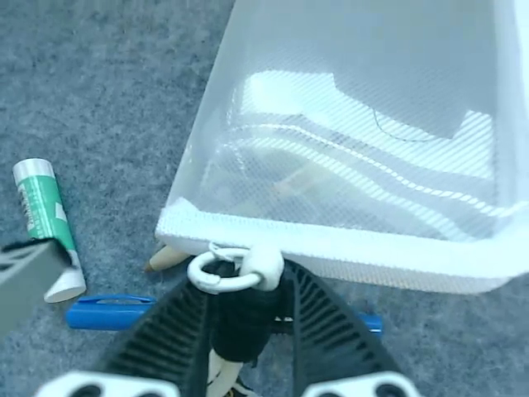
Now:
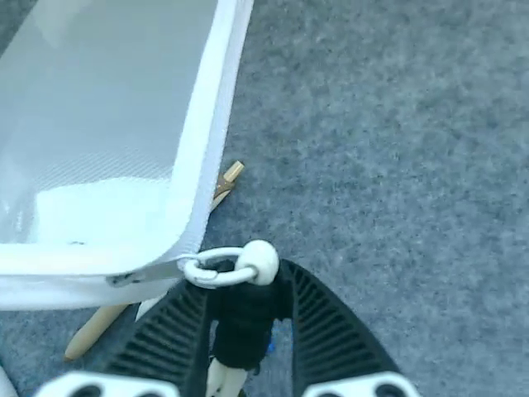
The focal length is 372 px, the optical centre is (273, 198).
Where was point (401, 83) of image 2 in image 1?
out of view
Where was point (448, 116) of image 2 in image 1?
out of view
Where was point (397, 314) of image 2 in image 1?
out of view
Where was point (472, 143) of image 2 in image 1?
out of view
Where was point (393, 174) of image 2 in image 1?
out of view
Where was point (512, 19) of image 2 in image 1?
out of view
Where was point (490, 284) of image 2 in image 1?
out of view
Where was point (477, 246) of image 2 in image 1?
out of view
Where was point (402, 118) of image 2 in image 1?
out of view
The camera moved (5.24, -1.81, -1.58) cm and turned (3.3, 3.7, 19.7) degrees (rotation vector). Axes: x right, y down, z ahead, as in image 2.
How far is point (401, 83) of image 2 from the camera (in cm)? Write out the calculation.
In image 1: out of view, so can't triangulate
Depth by eye ≈ 18.9 cm
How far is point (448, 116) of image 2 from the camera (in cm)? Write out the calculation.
In image 1: out of view, so can't triangulate
Depth by eye ≈ 18.0 cm
